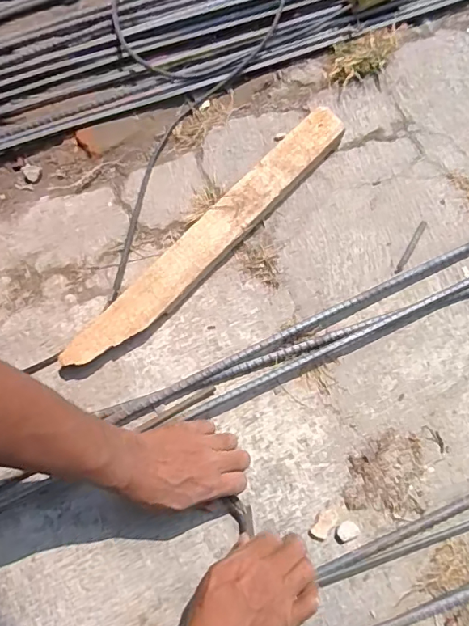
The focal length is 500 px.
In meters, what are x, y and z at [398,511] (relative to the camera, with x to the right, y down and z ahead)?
(0.188, 0.227, 0.573)

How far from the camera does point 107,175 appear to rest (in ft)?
2.386

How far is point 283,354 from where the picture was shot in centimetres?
62.5

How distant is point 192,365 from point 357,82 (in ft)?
1.691

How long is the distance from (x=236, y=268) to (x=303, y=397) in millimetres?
195

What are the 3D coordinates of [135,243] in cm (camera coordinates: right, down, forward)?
(-13.6, -9.5, 68.8)

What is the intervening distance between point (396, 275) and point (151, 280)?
0.325m

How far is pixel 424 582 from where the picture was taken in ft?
1.799

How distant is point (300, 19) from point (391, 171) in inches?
11.99

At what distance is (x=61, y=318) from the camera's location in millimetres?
649

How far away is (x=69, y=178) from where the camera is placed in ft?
2.398

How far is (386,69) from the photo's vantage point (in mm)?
795

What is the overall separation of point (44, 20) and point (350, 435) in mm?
805

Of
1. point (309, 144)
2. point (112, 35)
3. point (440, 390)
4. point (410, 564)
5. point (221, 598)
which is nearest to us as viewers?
point (221, 598)

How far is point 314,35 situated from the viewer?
2.645 feet

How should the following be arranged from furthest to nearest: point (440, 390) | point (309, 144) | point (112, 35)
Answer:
point (112, 35), point (309, 144), point (440, 390)

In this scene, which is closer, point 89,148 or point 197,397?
point 197,397

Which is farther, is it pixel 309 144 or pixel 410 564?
pixel 309 144

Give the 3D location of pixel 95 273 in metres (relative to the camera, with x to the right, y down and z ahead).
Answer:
(-0.186, -0.053, 0.671)

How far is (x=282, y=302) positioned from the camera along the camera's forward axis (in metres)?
0.663

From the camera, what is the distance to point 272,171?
69.7 cm

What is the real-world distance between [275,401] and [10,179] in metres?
0.500

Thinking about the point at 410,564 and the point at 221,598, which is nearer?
the point at 221,598
